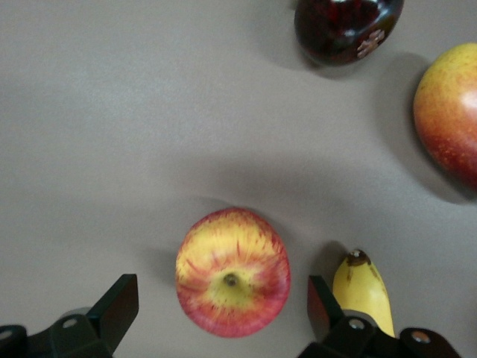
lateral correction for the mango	Right
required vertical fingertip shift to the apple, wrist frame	Up: 0.012 meters
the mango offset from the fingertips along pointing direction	0.017 meters
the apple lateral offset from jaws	Right: 0.006 meters
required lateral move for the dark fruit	Right
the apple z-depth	0.163 meters
